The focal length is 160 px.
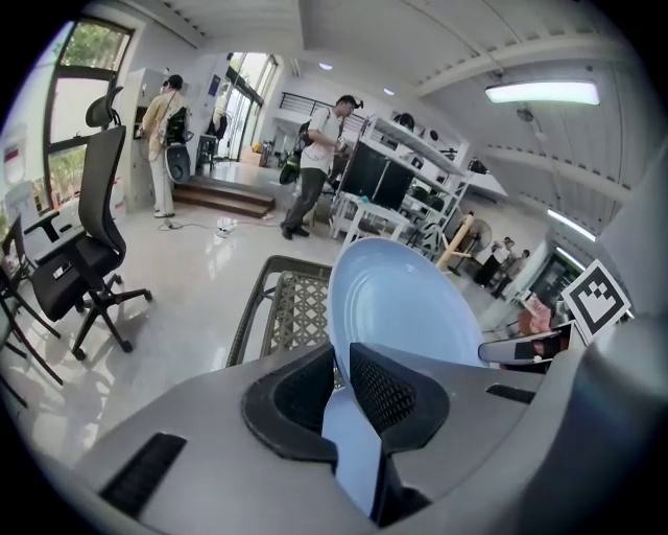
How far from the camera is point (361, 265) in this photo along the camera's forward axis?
16.5 centimetres

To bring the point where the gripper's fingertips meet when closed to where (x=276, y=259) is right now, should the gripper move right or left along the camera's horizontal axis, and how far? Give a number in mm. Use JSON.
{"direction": "left", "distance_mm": 194}

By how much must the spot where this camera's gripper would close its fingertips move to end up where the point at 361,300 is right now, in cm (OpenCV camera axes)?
(1.5, -1.9, 4.3)

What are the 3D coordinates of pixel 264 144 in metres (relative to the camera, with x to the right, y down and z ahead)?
(-2.919, -4.779, 4.975)

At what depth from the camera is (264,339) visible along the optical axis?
0.26 meters

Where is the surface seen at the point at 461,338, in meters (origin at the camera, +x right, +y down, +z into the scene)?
(0.160, 0.094, 0.165)

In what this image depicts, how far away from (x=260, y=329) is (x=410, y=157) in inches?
111.31

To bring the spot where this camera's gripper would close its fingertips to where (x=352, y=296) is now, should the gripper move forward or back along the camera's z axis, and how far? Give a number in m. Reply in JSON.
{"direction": "forward", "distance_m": 0.041}

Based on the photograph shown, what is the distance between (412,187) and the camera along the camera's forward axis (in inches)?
97.26

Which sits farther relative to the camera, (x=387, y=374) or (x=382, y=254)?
(x=382, y=254)

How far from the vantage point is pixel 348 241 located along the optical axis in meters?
1.67

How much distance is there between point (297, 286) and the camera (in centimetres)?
40.8

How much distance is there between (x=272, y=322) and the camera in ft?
0.98

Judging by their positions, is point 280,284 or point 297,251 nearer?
point 280,284

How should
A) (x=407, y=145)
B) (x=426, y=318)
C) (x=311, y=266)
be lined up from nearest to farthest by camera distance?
(x=426, y=318)
(x=311, y=266)
(x=407, y=145)

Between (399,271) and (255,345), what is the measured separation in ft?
0.90

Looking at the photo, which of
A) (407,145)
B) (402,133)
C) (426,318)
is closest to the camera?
(426,318)

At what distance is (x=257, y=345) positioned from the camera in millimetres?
256

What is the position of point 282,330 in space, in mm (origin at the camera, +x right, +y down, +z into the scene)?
(-113, 130, 294)

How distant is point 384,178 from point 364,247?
5.282ft

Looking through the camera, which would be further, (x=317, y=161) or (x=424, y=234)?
(x=424, y=234)

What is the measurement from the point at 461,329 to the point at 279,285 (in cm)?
38.1

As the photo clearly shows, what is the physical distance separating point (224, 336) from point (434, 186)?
3417 millimetres

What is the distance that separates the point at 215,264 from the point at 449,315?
1.53 metres

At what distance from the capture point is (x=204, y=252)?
1188 mm

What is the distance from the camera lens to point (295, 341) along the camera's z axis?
28.8 centimetres

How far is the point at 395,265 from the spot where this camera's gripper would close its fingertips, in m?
0.11
